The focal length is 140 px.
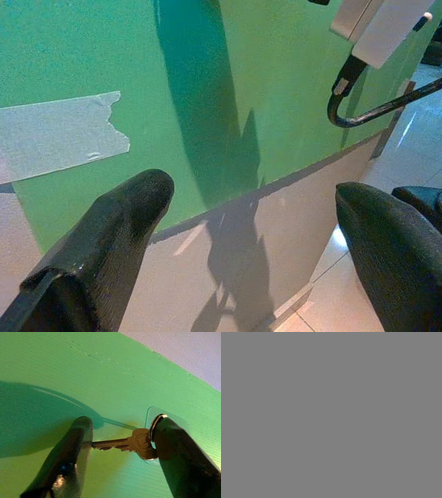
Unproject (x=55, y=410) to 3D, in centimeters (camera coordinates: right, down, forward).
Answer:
(-4.0, -0.2, 10.2)

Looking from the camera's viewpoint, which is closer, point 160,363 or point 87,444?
point 87,444

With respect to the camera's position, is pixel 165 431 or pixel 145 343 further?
pixel 145 343

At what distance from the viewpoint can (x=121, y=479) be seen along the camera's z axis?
0.357 feet

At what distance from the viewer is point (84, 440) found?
74mm

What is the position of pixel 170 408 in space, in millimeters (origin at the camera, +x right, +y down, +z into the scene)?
(62, -6, 145)

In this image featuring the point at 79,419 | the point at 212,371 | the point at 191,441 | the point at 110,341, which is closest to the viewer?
the point at 191,441

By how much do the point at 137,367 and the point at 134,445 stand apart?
0.259ft

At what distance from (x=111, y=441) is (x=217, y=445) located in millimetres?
133

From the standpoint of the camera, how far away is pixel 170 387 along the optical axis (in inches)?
5.95

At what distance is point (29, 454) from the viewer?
0.297ft

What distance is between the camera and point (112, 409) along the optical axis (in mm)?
121

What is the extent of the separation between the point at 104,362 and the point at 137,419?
60 mm

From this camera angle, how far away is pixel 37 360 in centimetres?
10.6

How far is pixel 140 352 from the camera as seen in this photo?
5.78 inches

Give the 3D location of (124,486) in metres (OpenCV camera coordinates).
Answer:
(0.011, 0.057, 0.109)

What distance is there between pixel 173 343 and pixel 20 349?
16.6 cm

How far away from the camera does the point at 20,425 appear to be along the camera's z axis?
3.63 inches

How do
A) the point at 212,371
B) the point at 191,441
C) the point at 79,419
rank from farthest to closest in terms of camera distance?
the point at 212,371
the point at 79,419
the point at 191,441

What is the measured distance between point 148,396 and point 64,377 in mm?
80

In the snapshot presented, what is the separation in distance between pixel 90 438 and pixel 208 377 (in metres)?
0.18

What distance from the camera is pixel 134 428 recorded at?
121mm

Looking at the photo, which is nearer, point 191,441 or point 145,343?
point 191,441
